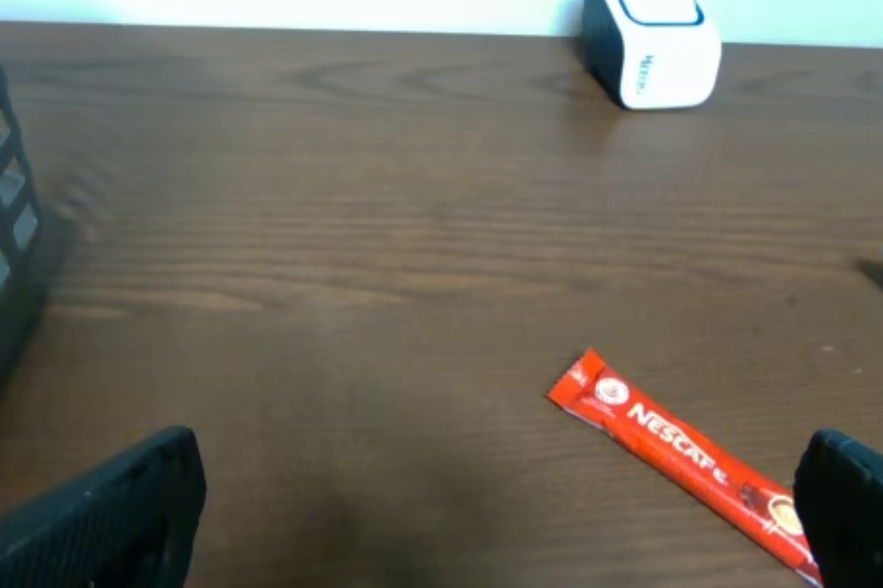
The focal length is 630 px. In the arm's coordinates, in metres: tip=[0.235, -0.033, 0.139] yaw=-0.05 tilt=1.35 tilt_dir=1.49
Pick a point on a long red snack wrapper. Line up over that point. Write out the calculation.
Long red snack wrapper: pixel (596, 396)
Going straight down, the gripper lands: below the picture
Gap right in the picture ≈ 0.061 m
Gap up in the picture ≈ 0.122 m
Picture right, in the arm's axes = (cos(yaw), sin(yaw)) = (cos(-0.05), sin(-0.05)) = (0.999, -0.050)
Picture up, in the arm's axes = (-sin(yaw), cos(yaw)) = (0.050, 0.999)
Move = gap right × picture right + gap up × picture up = 0.061 × (0.999, -0.050) + 0.122 × (0.050, 0.999) = (0.067, 0.119) m
Target = tip + move = (0.235, -0.033) + (0.067, 0.119) = (0.302, 0.086) m
Length of the move = √(0.067² + 0.119²) = 0.137 m
Lined up before the move (within 0.02 m)? 0.137 ≥ 0.02, so no
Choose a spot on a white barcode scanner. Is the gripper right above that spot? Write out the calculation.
White barcode scanner: pixel (652, 41)
Going straight down, the gripper lands: below the picture
Gap right in the picture ≈ 0.131 m
Gap up in the picture ≈ 0.421 m
Picture right, in the arm's axes = (cos(yaw), sin(yaw)) = (cos(-0.05), sin(-0.05)) = (0.999, -0.050)
Picture up, in the arm's axes = (-sin(yaw), cos(yaw)) = (0.050, 0.999)
Move = gap right × picture right + gap up × picture up = 0.131 × (0.999, -0.050) + 0.421 × (0.050, 0.999) = (0.152, 0.414) m
Target = tip + move = (0.235, -0.033) + (0.152, 0.414) = (0.387, 0.381) m
Length of the move = √(0.152² + 0.414²) = 0.441 m
Lined up (within 0.02 m)? 0.441 ≥ 0.02, so no
